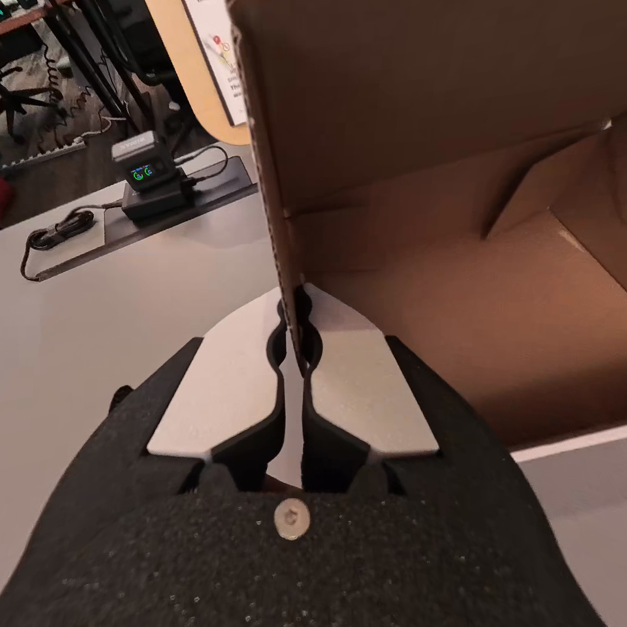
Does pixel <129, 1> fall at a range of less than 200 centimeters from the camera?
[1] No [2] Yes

2

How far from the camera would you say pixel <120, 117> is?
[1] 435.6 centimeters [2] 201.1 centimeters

2

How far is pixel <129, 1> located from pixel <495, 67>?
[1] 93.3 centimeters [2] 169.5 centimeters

2

